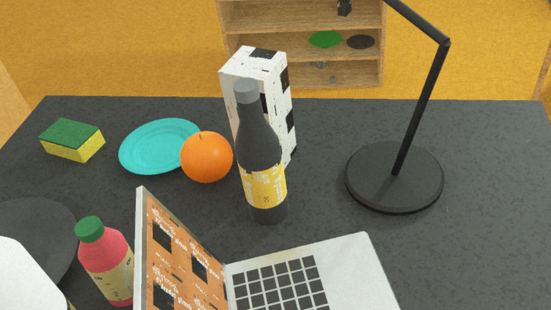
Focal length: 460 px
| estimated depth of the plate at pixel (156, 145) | 840 millimetres |
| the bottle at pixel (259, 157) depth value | 589 millimetres |
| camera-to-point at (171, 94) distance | 2584 millimetres |
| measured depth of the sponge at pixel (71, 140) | 823 millimetres |
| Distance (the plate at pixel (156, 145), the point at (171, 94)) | 1808 millimetres |
